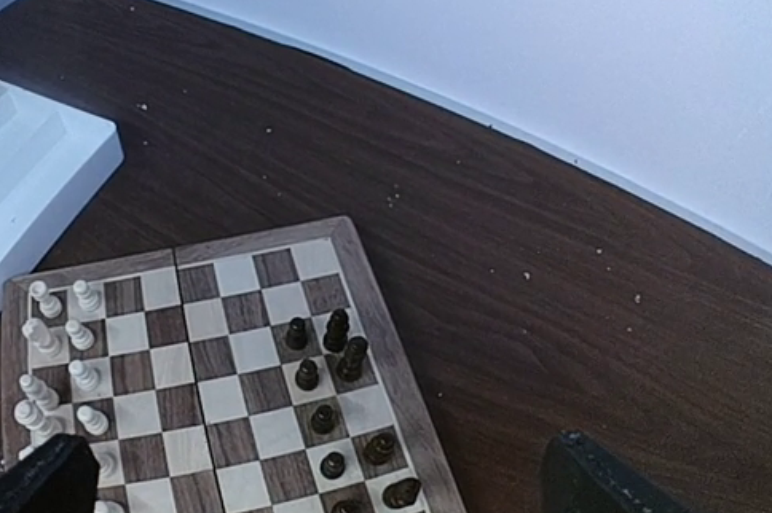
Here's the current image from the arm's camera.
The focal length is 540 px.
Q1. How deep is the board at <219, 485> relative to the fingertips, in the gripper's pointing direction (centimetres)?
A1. Only counting the approach direction, the board at <219, 485> is forward of the fingertip plane by 13.4 centimetres.

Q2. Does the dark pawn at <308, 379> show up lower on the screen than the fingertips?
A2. Nope.

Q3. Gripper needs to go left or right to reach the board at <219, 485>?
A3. From the hand's current position, the board at <219, 485> is to the left.

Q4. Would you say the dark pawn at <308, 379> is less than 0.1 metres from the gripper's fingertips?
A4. Nope

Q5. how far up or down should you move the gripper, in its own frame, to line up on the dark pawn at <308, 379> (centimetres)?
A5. For the arm to point straight at the dark pawn at <308, 379>, its up/down shift in the gripper's own frame is 16.0 centimetres down.

